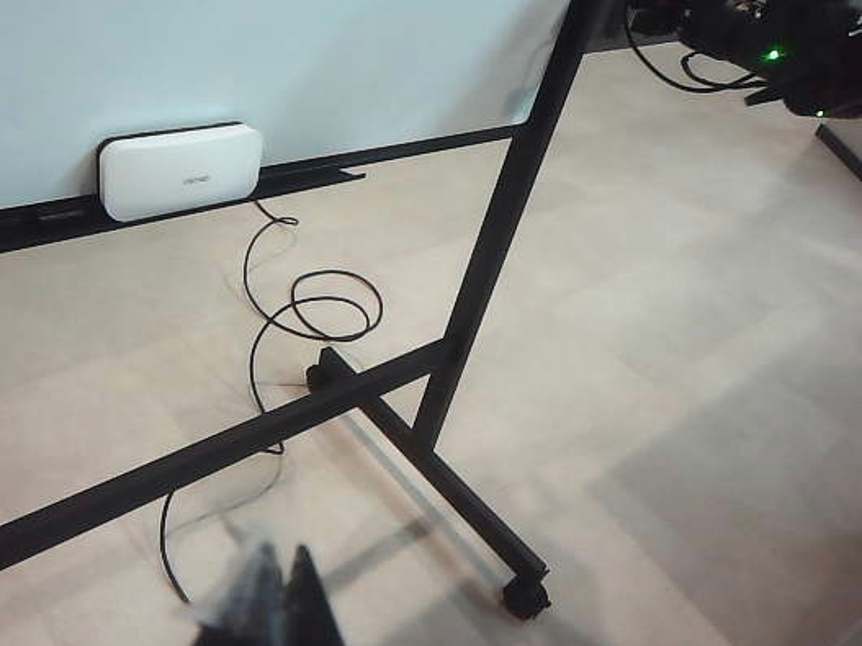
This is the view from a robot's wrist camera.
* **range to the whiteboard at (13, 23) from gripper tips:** 450 mm
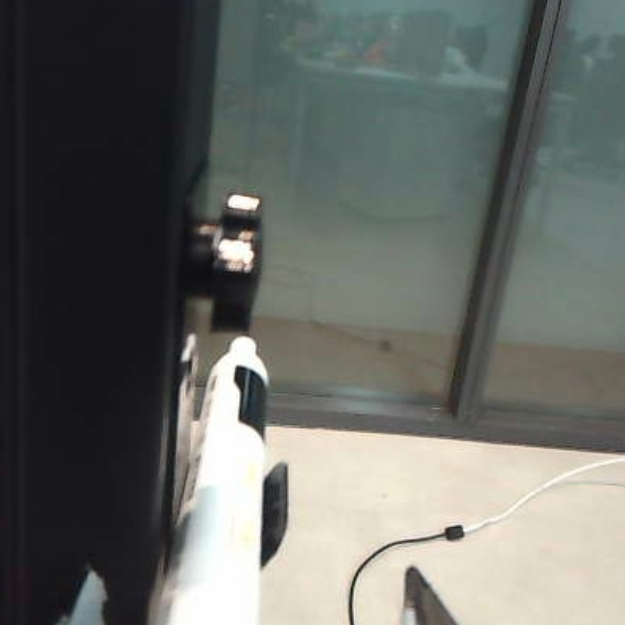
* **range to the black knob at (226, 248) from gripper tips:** 46 mm
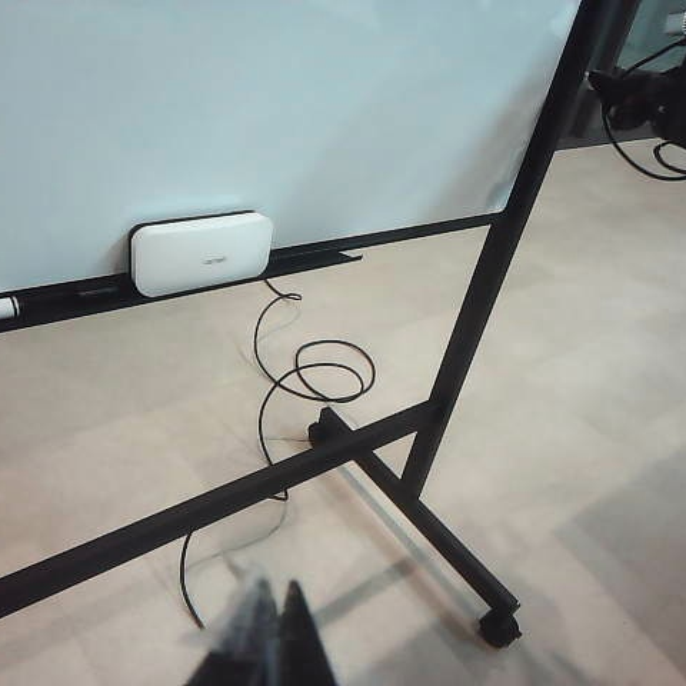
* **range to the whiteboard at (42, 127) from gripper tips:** 446 mm
